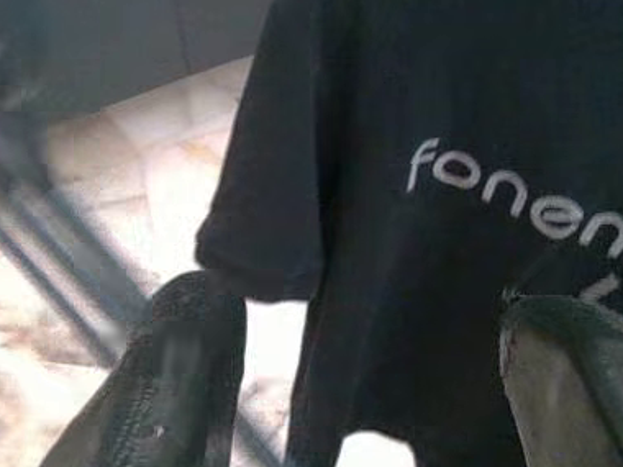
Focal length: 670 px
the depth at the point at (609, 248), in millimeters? 364 millimeters from the camera.
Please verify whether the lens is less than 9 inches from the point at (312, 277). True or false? False.
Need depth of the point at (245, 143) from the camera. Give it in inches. Looks like 15.1 inches.
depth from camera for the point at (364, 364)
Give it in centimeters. Roughly 50.0 centimeters.
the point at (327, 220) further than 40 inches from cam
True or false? False.
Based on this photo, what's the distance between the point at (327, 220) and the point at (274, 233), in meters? 0.034 meters
